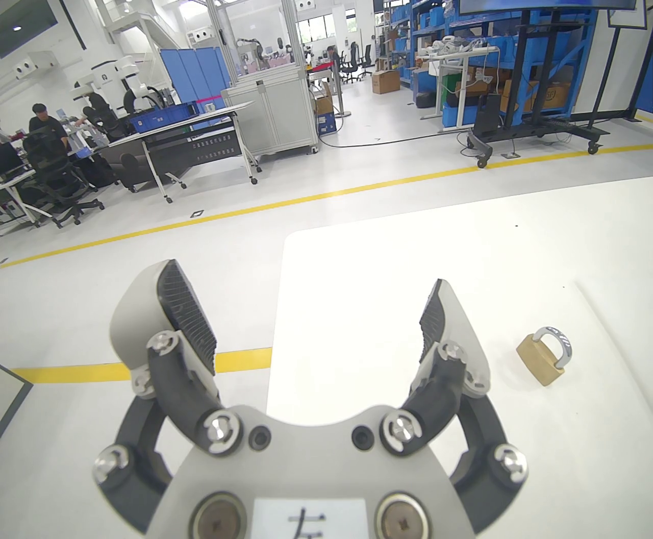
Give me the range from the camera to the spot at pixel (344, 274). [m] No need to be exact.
0.4
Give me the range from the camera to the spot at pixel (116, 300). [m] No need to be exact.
1.6
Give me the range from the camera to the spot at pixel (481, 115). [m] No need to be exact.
1.9
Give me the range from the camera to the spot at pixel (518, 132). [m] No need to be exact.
2.0
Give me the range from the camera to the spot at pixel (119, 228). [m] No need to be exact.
2.5
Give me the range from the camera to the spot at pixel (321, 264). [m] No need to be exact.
0.4
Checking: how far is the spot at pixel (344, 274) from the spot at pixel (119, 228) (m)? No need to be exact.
3.1
